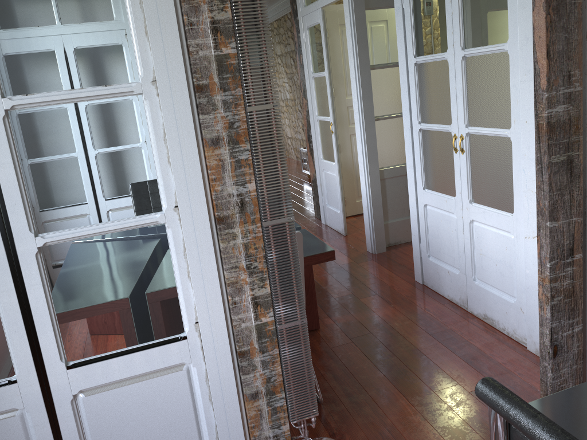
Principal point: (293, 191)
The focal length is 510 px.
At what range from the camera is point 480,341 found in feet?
9.45

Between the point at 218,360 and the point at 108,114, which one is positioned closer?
the point at 108,114

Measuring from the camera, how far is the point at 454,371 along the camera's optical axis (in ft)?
8.62

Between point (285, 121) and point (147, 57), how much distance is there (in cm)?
908

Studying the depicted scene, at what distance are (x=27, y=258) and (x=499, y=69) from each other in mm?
2298

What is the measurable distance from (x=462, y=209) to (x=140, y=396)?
6.99 ft

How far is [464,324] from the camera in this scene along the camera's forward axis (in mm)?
3086

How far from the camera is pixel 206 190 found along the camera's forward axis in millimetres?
1733

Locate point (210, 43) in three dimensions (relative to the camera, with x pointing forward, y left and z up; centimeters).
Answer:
(163, 27, 48)

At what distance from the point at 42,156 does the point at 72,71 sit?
0.28 m

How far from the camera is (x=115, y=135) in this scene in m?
1.63

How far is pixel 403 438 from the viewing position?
2.20 meters

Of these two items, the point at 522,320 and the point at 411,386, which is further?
the point at 522,320

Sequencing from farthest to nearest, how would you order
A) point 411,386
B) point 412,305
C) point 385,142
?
point 385,142
point 412,305
point 411,386

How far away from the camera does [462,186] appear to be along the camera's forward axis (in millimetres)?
3046

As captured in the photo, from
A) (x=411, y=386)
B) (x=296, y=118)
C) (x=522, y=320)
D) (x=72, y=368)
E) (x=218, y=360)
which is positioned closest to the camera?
(x=72, y=368)

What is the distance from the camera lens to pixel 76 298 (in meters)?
1.67

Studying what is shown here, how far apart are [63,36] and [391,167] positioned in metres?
3.34

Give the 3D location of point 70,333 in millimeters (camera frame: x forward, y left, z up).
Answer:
(1687, 740, -471)

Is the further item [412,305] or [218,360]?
[412,305]

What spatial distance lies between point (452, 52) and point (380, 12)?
149cm

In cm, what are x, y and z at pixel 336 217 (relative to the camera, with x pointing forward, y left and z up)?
(520, -44, -27)

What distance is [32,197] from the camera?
1.58 metres
